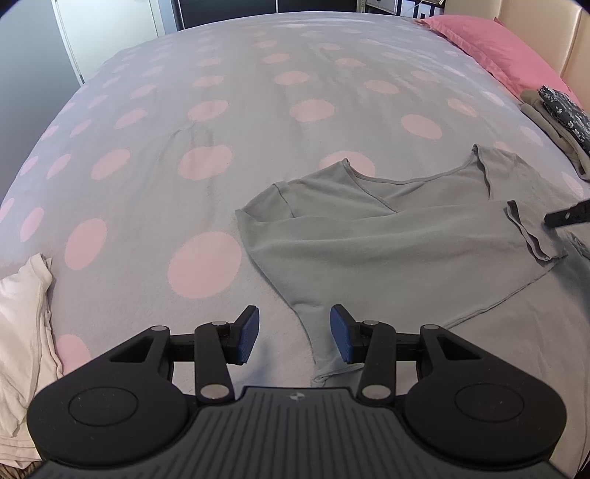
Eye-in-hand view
farther from camera: the point at <256, 202> than the point at <136, 98>? Return a boolean. false
Identify the one closer to the camera: the polka-dot bedspread at <221, 110> or the point at <145, 63>. polka-dot bedspread at <221, 110>
Check: the point at <267, 88> nearer than 350 mm to camera? Return a boolean. false
Let me know the depth of the point at <399, 223>. (in mm) No need to be exact. Number only. 266
Can you tell how far the point at <260, 68> is from the camera, in mm? No need to be exact. Number only. 516
Please report the distance between the lens and the point at <154, 312>. (in mm) No need to be exact. Number only. 223
What's the 3D distance the polka-dot bedspread at <221, 110> to the point at <267, 88>, in mm? No need to be exact. Number only. 106
